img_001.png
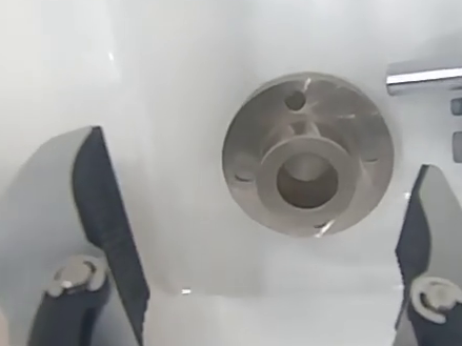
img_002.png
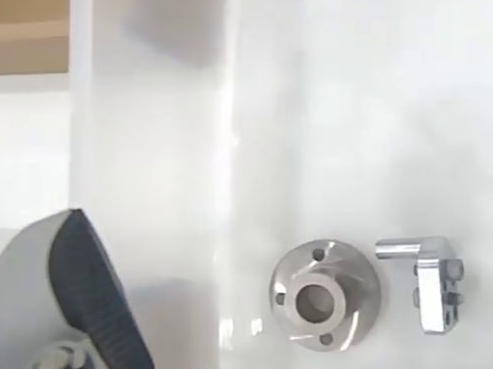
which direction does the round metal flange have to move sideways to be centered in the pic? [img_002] Left
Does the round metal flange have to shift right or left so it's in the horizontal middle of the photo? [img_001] Left
